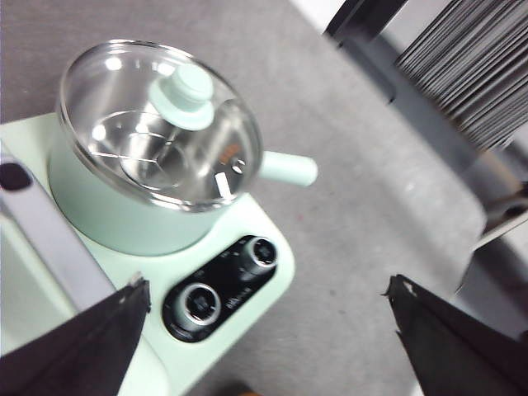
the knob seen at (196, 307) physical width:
4 cm.
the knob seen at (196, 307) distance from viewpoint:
30 cm.
